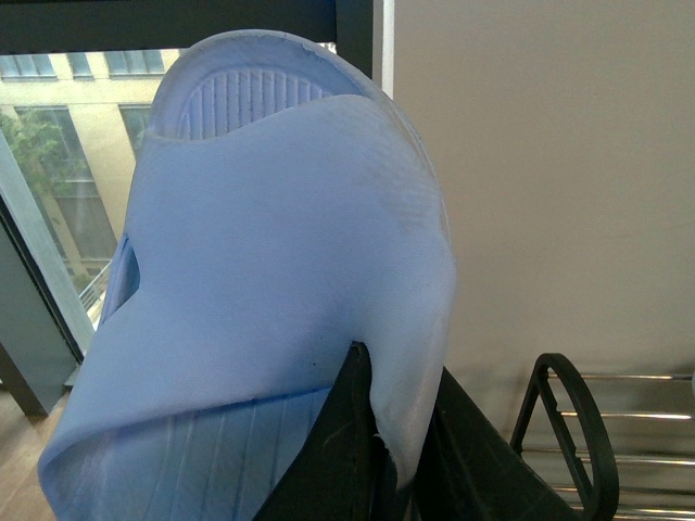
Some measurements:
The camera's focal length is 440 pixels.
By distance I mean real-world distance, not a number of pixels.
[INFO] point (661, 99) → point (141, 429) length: 488 millimetres
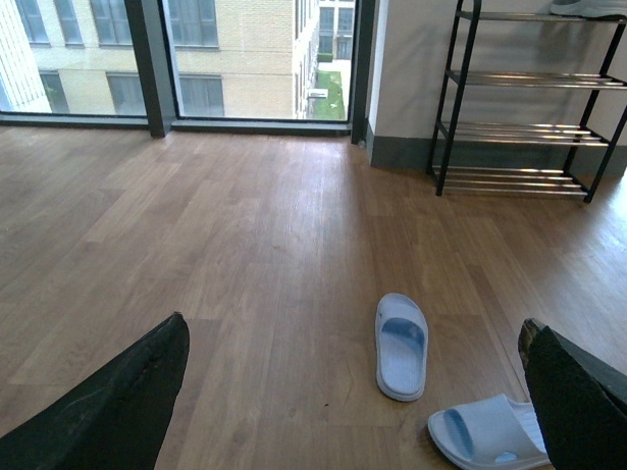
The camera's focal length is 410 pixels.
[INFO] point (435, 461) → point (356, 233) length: 610 millimetres
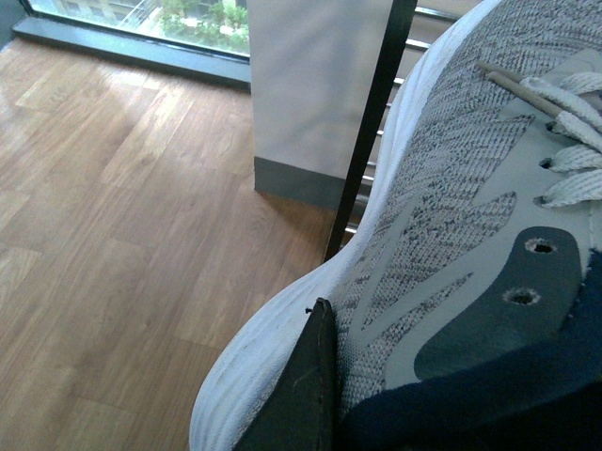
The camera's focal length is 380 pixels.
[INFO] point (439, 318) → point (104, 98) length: 1164 millimetres
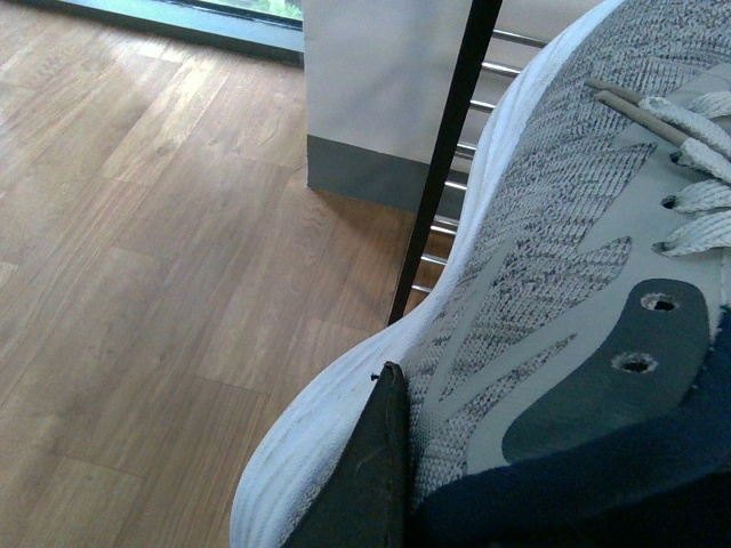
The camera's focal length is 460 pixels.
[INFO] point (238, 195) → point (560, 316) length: 783 millimetres
